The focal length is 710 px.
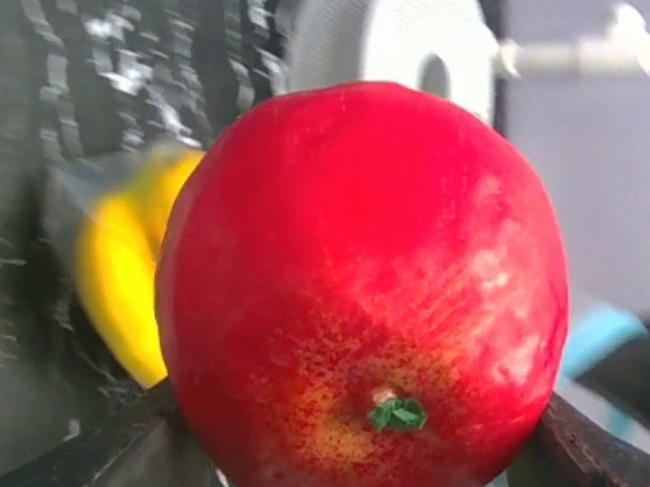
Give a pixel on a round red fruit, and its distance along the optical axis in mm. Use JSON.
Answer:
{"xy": [362, 300], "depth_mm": 94}

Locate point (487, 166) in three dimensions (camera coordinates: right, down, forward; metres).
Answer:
(0.024, -0.011, 0.104)

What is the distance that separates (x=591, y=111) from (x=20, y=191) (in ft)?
2.19

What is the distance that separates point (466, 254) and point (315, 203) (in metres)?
0.02

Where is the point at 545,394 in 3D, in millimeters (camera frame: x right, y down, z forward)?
(34, 23, 107)

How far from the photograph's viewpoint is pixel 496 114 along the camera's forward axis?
80.9cm

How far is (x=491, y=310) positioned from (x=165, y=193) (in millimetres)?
254

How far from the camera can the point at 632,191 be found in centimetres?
81.3

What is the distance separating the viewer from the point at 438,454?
10.2 centimetres

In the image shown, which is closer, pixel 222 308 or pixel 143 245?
pixel 222 308

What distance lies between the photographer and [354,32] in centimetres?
49.7

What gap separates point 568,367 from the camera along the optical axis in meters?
0.27

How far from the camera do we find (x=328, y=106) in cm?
10.8

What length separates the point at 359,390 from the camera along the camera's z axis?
9.6 centimetres

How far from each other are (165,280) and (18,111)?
280 mm

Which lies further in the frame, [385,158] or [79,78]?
[79,78]

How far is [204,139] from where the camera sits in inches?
17.80

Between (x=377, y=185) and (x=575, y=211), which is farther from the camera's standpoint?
(x=575, y=211)
